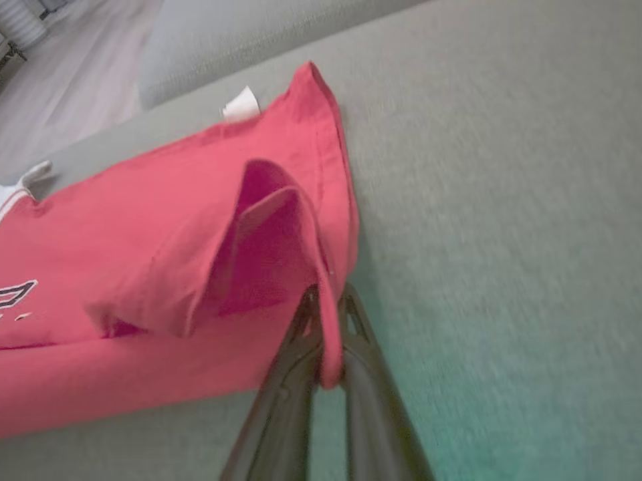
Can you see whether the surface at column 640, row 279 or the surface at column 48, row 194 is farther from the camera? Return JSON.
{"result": "surface at column 48, row 194"}

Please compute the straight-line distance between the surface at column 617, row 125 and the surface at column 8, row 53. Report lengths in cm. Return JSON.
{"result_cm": 341.0}

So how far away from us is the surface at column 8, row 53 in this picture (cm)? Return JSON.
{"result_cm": 230.9}

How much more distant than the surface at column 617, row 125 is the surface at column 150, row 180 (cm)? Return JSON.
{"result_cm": 8.0}

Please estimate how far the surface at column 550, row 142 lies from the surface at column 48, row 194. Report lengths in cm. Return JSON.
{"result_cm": 39.0}

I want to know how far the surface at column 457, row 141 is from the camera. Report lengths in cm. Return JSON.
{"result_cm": 18.6}

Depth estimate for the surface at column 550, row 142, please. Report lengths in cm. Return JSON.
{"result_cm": 16.9}

